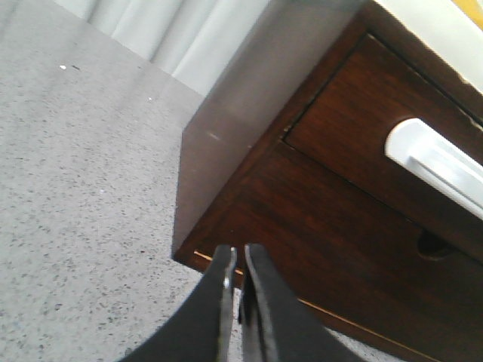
> sideways move needed to align with the drawer at column 343, row 249? (Unit: centimeters)
right 7.7 centimetres
> Project the fingertip-to-drawer at column 343, row 249 vector onto the approach axis: how long is it? (Unit: centimeters)
about 14.0 centimetres
